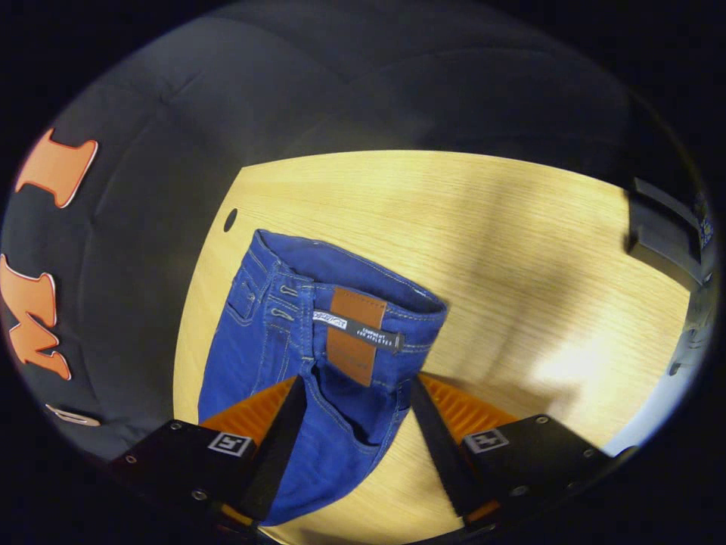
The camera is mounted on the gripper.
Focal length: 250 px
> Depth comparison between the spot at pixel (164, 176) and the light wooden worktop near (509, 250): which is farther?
the spot at pixel (164, 176)
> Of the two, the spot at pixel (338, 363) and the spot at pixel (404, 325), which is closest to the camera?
the spot at pixel (404, 325)
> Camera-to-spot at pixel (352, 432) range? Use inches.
5.4 inches
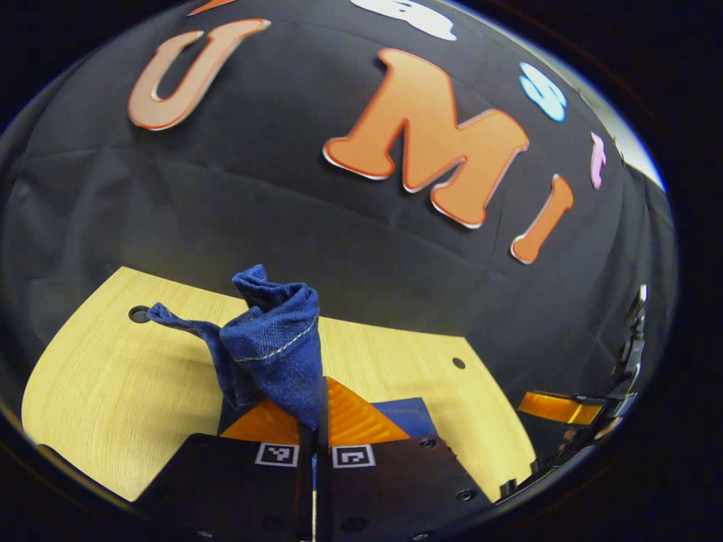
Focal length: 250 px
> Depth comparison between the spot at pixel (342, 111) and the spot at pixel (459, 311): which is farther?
the spot at pixel (459, 311)
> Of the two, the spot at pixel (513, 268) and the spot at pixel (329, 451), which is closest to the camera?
the spot at pixel (329, 451)
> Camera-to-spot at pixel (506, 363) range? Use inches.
34.3 inches
